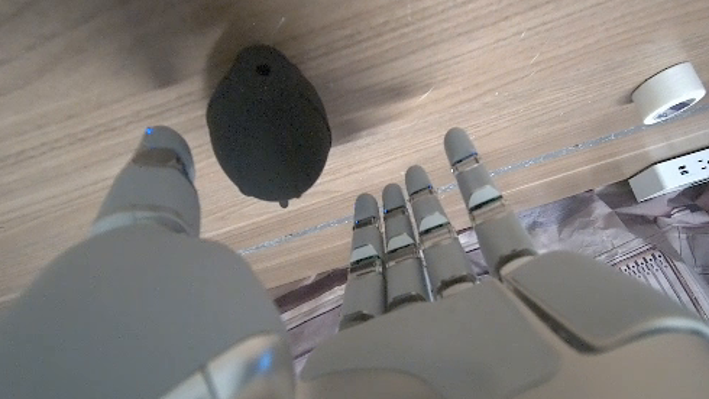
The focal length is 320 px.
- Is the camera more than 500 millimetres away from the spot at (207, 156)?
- Nope
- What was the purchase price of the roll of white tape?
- The price of the tape cannot be determined from the photo.
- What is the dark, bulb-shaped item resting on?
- A wood-grain surface.
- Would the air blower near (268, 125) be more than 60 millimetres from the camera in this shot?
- Yep
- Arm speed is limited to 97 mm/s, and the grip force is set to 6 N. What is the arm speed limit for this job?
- 97 mm/s.
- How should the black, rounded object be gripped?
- Gently, around its widest part.
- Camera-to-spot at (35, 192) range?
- Approximately 202 millimetres
